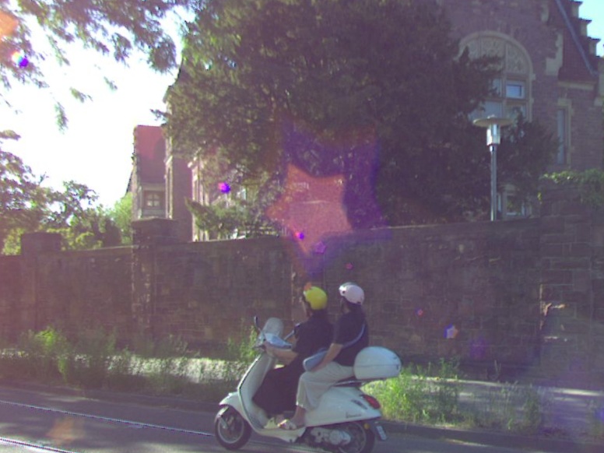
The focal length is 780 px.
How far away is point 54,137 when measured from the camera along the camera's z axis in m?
20.9

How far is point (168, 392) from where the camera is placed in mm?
10777

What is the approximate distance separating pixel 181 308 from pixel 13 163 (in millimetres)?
33797

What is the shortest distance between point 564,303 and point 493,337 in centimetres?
126

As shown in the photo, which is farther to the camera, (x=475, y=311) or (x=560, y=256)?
(x=475, y=311)

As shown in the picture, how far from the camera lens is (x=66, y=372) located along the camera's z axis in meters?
12.0

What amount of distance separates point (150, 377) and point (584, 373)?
20.1 feet

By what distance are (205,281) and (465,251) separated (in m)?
6.03

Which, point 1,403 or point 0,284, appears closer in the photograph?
point 1,403

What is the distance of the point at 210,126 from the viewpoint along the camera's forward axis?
1944 centimetres

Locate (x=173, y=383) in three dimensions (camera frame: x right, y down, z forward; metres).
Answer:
(-1.75, 2.11, 10.84)

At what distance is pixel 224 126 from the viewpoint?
19.0m

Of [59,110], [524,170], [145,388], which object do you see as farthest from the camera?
[59,110]

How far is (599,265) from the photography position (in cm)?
989

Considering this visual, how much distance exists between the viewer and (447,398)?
320 inches

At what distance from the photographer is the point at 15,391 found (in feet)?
41.2

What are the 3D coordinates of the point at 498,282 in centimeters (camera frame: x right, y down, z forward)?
(284, 77, 1093)

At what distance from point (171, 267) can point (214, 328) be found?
1.78 metres

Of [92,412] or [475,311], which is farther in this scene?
[475,311]

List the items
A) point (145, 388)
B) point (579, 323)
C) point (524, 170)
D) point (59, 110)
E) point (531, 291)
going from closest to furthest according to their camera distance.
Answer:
1. point (579, 323)
2. point (531, 291)
3. point (145, 388)
4. point (524, 170)
5. point (59, 110)

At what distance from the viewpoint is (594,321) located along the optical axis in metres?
9.93

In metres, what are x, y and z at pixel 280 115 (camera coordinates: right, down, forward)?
(-0.46, -2.55, 18.85)

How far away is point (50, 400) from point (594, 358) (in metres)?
7.71
